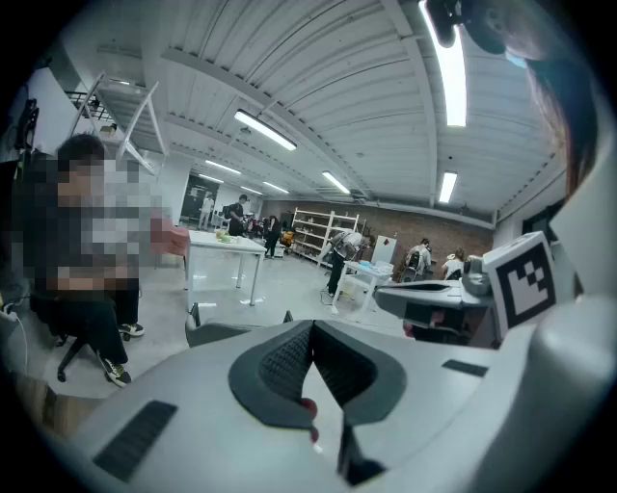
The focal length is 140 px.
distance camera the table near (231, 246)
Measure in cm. The depth is 134.9 centimeters.
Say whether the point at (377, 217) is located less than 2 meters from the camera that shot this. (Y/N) N
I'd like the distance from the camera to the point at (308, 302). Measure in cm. Roughly 221.6 centimeters.
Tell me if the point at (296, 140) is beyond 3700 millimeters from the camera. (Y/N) N
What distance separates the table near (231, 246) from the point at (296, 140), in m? I get 2.573 meters.
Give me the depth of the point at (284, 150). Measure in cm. Close to 315.4 centimeters.
